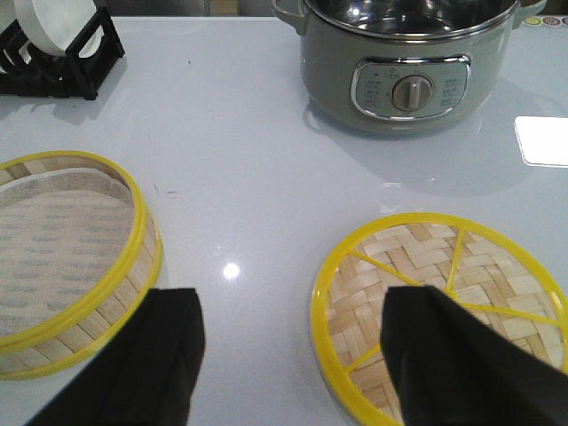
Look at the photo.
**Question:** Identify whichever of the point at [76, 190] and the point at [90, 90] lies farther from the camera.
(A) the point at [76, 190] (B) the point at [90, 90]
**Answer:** B

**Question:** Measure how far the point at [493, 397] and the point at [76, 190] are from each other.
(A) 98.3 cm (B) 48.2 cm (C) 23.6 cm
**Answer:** B

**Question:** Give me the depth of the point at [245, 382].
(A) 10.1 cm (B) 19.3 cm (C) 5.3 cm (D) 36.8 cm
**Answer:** D

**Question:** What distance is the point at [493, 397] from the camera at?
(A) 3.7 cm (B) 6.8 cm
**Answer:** B

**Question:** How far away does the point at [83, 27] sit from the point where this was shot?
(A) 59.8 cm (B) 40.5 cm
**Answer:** A

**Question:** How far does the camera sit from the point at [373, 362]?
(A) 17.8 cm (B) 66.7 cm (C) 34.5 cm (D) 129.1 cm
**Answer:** C

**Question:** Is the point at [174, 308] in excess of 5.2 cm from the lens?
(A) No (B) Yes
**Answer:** B

